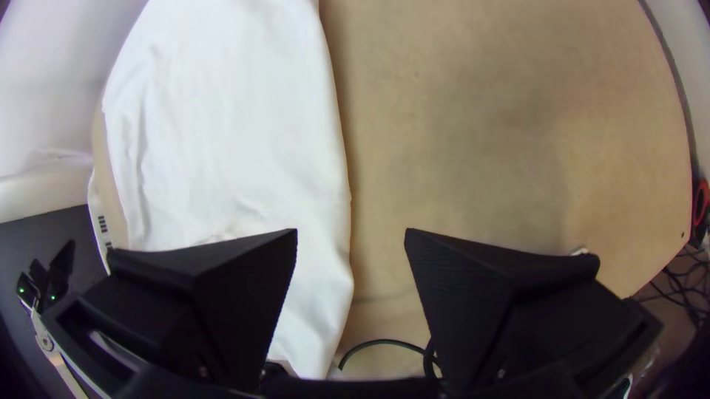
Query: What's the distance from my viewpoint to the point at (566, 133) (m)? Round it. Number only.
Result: 0.14
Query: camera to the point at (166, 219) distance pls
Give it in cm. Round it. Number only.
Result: 31
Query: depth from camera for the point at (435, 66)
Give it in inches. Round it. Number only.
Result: 7
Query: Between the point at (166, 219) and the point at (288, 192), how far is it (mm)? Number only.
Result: 258
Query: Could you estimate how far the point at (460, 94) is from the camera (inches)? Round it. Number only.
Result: 7
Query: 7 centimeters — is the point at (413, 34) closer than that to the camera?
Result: No
